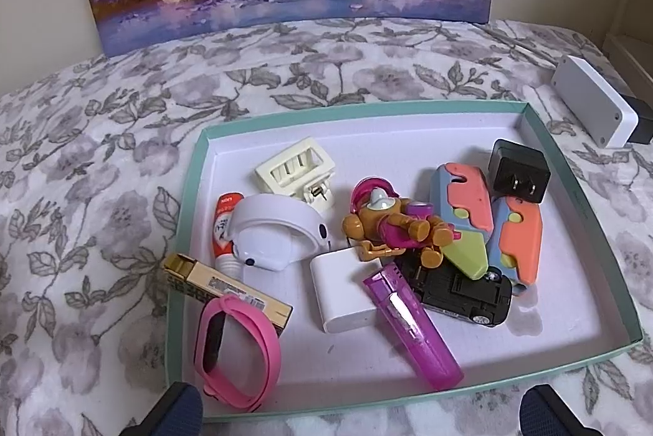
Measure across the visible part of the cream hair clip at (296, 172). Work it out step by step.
True size ~ 5.4 cm
Endpoints: (283, 151), (322, 212)
Apparent size = sqrt((322 - 283)**2 + (212 - 151)**2) = 72 px
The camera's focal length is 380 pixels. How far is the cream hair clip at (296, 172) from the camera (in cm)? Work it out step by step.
Distance from the camera = focal length * true size / apparent size = 380 * 5.4 / 72 = 28.5 cm
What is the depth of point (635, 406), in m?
0.203
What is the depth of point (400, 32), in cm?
41.8
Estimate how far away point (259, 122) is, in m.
0.295
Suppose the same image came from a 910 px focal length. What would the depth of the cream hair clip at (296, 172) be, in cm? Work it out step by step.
Distance from the camera = focal length * true size / apparent size = 910 * 5.4 / 72 = 68.2 cm
